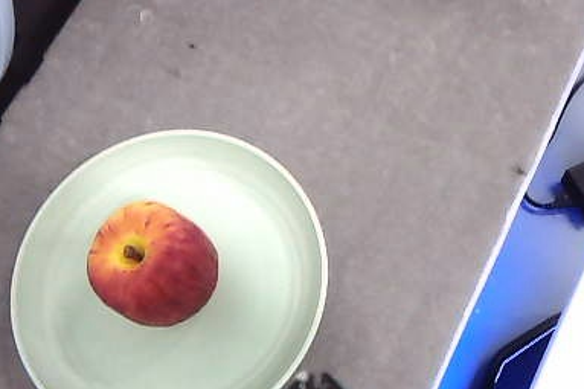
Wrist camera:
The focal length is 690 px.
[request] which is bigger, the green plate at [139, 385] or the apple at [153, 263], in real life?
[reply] green plate
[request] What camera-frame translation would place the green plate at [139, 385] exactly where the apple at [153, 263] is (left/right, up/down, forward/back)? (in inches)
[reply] right by 0.7; up by 3.0; back by 1.6
